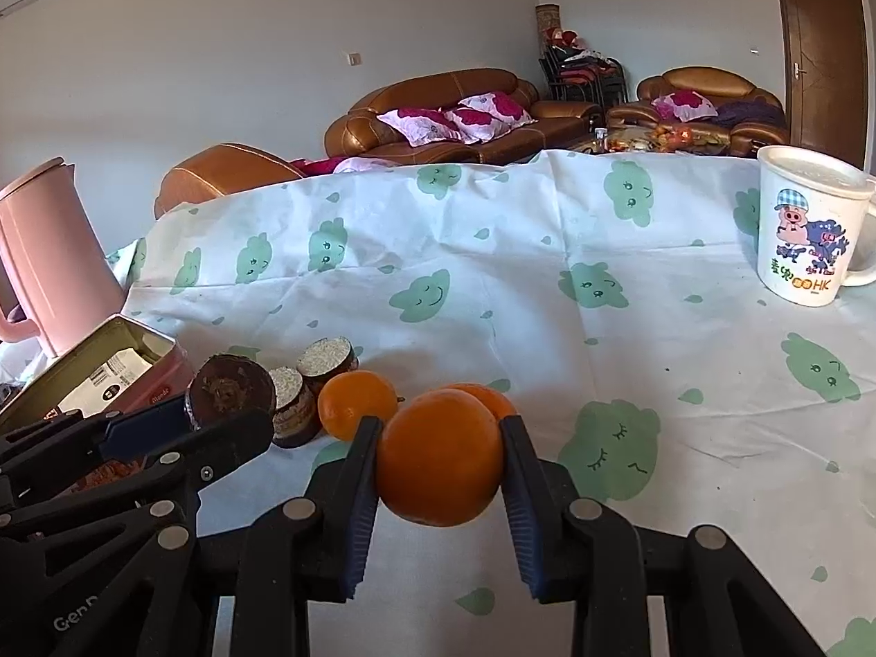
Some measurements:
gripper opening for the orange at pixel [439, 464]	3 cm
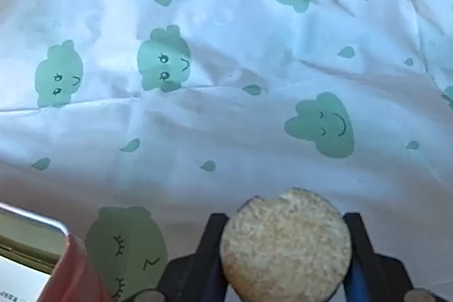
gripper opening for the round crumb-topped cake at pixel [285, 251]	3 cm
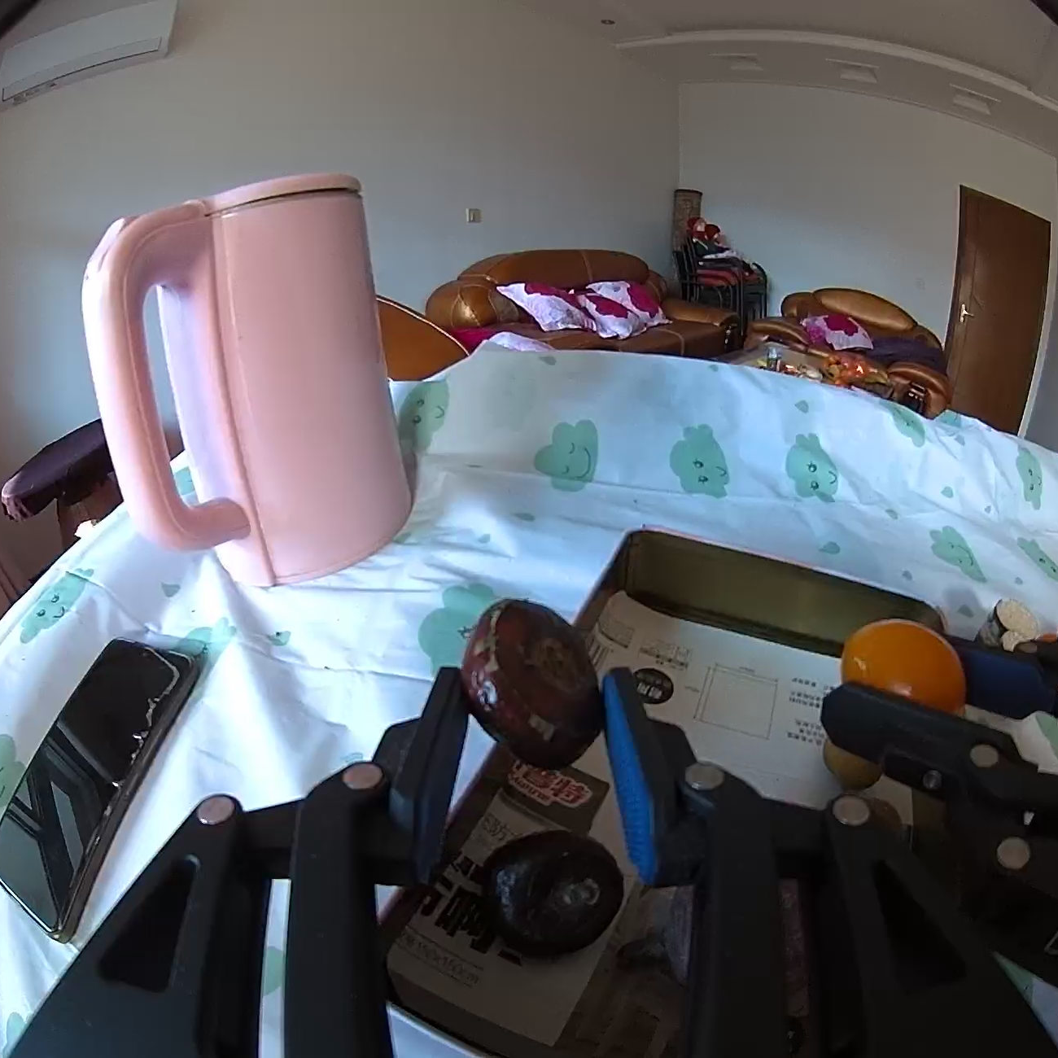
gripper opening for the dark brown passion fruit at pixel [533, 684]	4 cm
